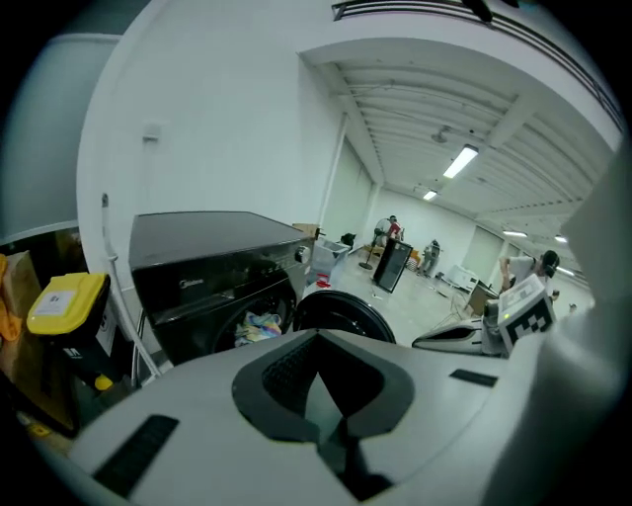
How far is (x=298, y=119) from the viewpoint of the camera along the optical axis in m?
1.134

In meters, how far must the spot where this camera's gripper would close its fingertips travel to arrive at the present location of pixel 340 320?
0.460

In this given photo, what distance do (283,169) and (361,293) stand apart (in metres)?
2.380

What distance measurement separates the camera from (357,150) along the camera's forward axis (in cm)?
285.1

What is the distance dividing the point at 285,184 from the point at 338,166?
5.081 ft

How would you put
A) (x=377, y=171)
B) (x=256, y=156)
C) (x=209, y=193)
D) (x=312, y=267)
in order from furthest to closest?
(x=377, y=171) → (x=312, y=267) → (x=256, y=156) → (x=209, y=193)

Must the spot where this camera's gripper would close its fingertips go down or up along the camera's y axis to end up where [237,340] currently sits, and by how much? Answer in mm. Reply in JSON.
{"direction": "down", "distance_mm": 346}

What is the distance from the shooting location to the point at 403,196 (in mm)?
5116

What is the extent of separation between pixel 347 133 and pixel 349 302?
293.0 cm

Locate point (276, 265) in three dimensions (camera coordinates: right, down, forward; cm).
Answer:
(-12.1, 3.3, 45.2)

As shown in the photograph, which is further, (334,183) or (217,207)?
(334,183)

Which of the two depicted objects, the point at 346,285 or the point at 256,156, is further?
the point at 346,285

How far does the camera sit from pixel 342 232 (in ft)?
12.899

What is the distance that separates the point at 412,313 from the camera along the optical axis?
7.646ft

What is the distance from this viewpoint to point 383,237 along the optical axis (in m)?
3.971

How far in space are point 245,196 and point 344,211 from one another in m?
2.801

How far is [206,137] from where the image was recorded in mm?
634

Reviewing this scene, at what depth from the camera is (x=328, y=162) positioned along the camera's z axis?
6.122 feet

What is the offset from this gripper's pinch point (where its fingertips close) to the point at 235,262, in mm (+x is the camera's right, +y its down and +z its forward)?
(-191, -36, 210)

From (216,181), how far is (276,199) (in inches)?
23.91

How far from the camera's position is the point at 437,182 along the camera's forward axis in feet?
10.664

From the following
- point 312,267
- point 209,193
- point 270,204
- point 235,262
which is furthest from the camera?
point 312,267

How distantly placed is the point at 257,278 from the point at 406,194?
6.419m

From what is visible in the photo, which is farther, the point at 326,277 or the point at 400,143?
the point at 400,143

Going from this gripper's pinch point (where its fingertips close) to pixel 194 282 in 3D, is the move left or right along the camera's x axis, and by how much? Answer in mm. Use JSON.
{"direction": "left", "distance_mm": 248}

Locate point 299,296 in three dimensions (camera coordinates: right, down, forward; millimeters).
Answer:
(-75, 205, 706)

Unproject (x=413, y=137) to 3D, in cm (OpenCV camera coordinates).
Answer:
(172.7, -206.3, 195.3)
